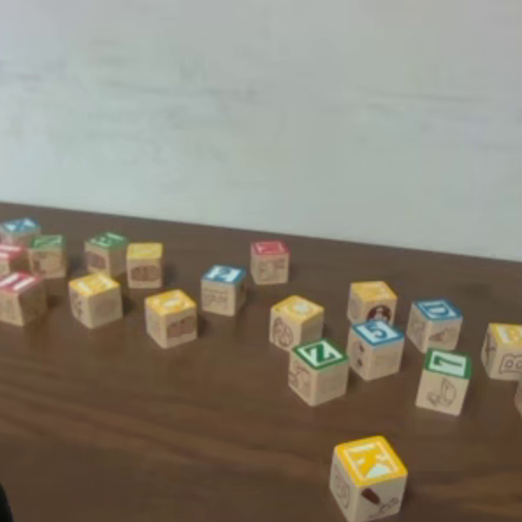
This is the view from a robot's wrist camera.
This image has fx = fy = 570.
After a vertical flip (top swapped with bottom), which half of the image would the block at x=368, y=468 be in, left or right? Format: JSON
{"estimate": "right"}
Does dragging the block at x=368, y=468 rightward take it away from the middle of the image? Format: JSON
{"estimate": "yes"}
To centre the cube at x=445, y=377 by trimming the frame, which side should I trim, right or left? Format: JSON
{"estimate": "left"}
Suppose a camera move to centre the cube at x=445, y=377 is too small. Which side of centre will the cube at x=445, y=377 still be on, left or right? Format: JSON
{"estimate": "right"}
